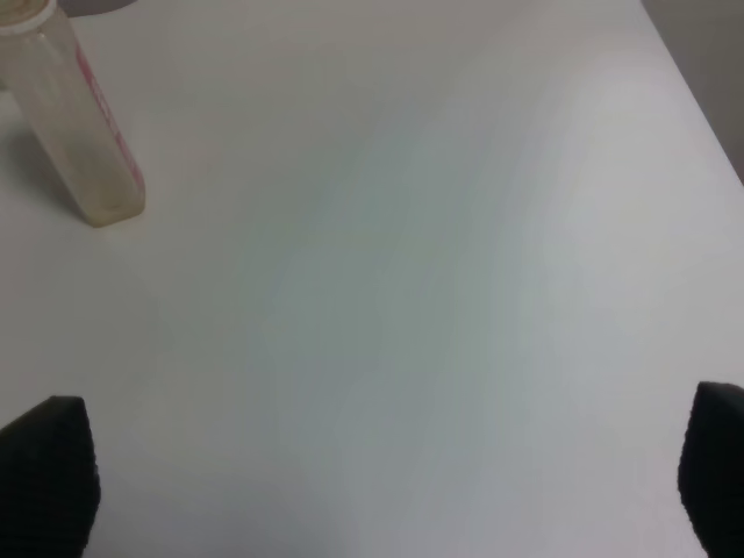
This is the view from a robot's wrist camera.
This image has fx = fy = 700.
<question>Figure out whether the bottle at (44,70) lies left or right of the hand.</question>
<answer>left</answer>
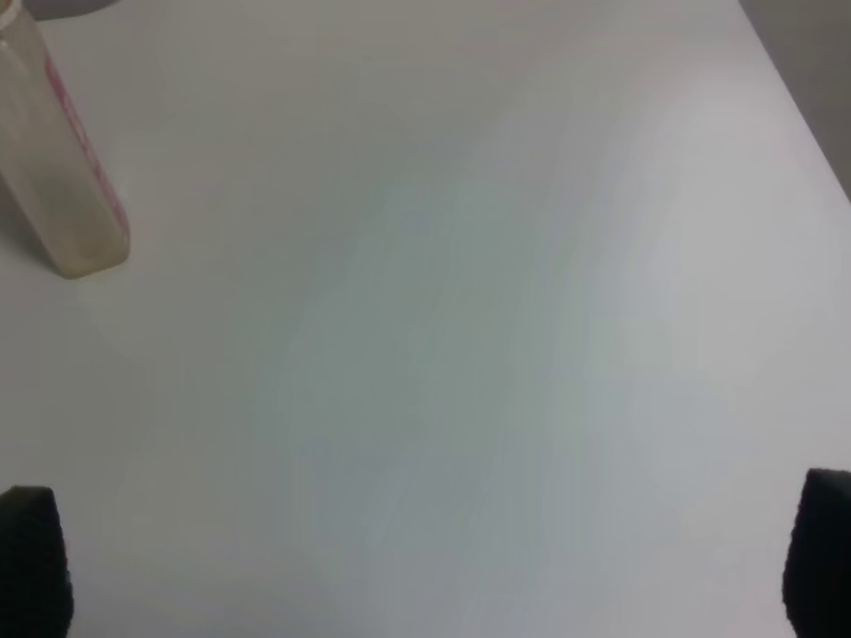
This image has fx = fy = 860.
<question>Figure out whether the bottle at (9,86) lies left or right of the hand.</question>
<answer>left</answer>
